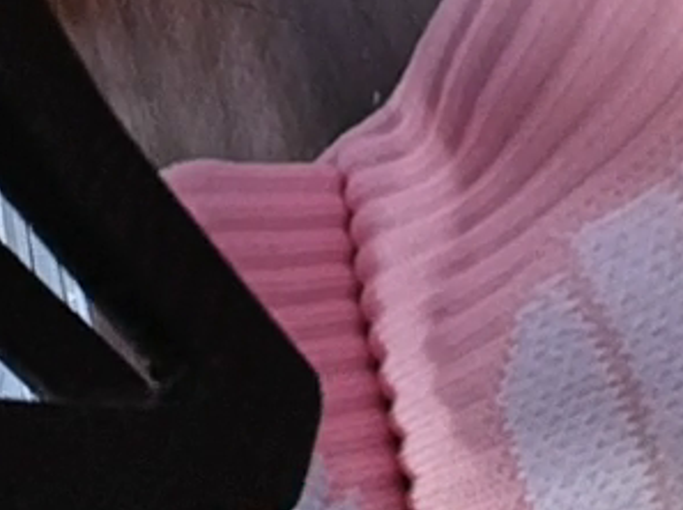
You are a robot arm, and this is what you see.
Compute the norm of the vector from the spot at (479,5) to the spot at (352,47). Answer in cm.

Somewhere around 3.6 cm.

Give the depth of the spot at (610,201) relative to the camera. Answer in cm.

Its depth is about 6.4 cm.

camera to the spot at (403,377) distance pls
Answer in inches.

The spot at (403,377) sits about 3.4 in away.

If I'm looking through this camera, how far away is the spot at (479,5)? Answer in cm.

Depth: 7.6 cm.

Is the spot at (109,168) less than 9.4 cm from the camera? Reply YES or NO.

YES

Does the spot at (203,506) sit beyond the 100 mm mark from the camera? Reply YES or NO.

NO

